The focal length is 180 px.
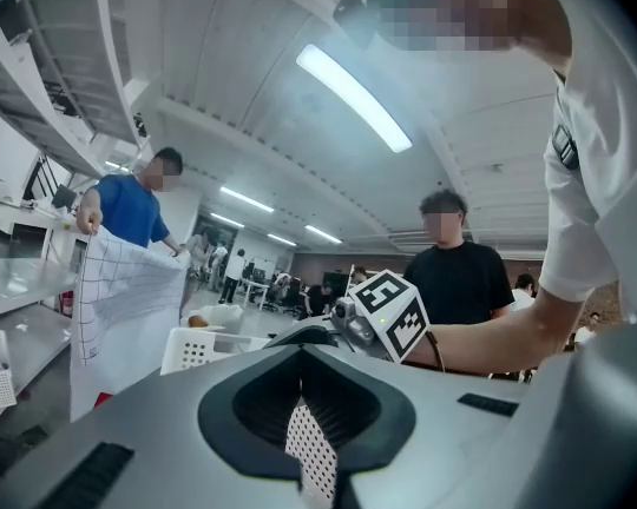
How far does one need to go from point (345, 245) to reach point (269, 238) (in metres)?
2.377

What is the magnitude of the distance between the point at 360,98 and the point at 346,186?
6.539 feet

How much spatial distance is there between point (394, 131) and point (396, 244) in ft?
11.404

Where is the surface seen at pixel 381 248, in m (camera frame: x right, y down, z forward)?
(1.868, -0.190, 5.190)

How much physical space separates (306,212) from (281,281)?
2.210m

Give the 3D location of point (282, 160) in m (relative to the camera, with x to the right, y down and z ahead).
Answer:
(-0.559, -1.522, 2.648)

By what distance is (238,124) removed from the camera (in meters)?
2.052

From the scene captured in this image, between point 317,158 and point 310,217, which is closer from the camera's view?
point 317,158

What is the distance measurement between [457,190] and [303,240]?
4.236 meters

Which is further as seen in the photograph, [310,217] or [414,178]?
[310,217]

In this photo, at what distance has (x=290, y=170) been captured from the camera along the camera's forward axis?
9.039ft

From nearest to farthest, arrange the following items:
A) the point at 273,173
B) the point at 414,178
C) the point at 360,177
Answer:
the point at 414,178 → the point at 360,177 → the point at 273,173

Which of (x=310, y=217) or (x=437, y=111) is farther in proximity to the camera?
(x=310, y=217)

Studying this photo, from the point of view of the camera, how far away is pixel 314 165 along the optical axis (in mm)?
2741

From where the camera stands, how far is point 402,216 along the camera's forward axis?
3583 millimetres

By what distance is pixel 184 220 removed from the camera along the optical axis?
4340mm

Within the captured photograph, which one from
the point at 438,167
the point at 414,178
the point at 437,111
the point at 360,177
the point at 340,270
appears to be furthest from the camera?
the point at 340,270

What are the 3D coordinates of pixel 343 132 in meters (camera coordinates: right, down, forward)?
(0.338, -1.504, 1.960)

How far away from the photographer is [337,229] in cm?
516.1

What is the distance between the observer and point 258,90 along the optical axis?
1503mm

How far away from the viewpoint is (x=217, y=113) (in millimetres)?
1857

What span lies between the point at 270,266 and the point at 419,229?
4281 millimetres

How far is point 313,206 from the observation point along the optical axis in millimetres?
4191
